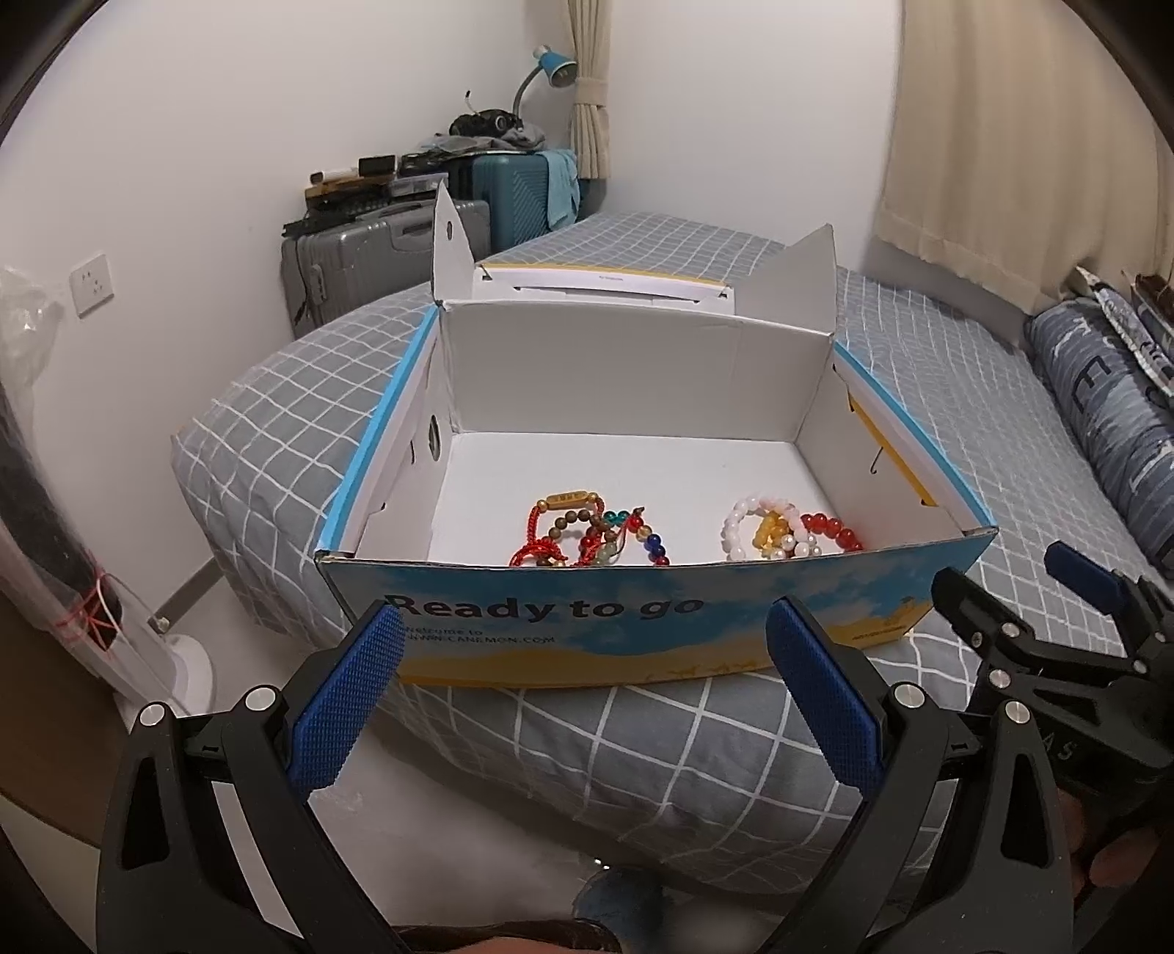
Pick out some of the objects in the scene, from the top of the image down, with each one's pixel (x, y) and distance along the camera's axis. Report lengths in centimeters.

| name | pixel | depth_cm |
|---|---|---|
| teal suitcase | [514, 187] | 93.8 |
| light blue towel | [563, 197] | 110.8 |
| gray suitcase | [327, 274] | 67.4 |
| open cardboard box | [682, 401] | 37.6 |
| red beaded bracelet | [818, 523] | 32.2 |
| multicolored beaded bracelet | [606, 536] | 28.4 |
| white beaded bracelet | [803, 544] | 28.4 |

